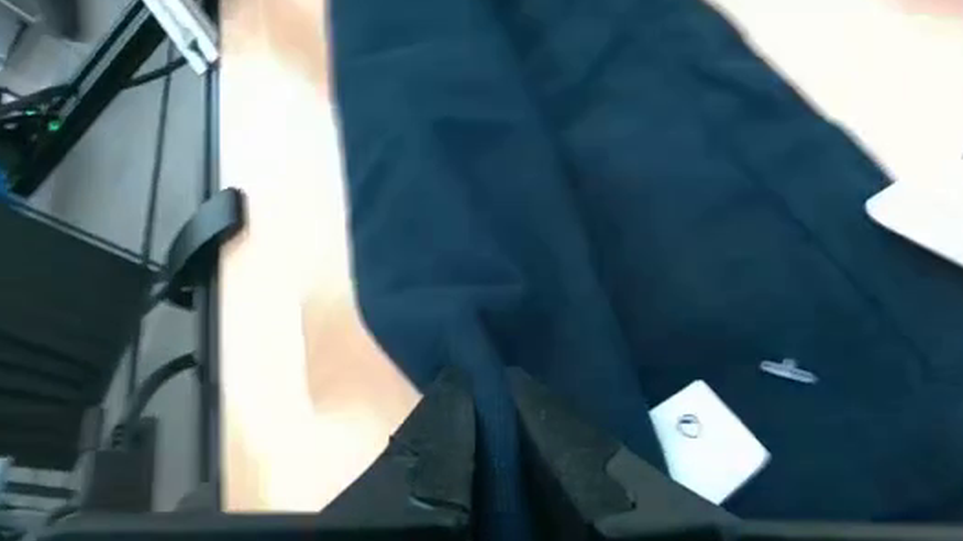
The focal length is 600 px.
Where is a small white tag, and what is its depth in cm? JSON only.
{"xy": [716, 455], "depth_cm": 10.7}
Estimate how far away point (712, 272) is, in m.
0.121
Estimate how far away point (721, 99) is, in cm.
13.6
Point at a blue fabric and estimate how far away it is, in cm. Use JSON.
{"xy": [619, 241], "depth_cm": 13.6}
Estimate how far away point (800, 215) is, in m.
0.115
